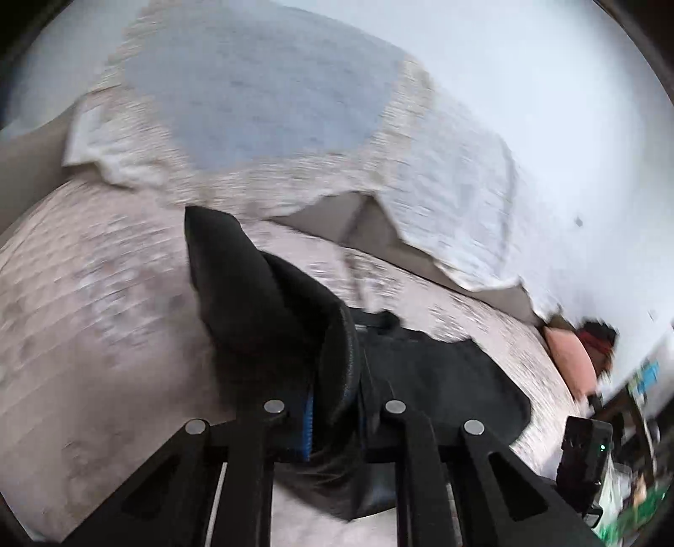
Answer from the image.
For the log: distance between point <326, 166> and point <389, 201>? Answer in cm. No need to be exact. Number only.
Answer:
18
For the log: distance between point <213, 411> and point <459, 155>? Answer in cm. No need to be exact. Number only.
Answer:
72
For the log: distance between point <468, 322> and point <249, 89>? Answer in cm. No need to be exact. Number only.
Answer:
73
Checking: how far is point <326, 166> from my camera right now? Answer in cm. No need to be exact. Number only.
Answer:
46
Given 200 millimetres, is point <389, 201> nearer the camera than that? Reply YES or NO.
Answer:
NO.
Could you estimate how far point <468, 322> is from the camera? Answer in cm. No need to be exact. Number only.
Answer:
62
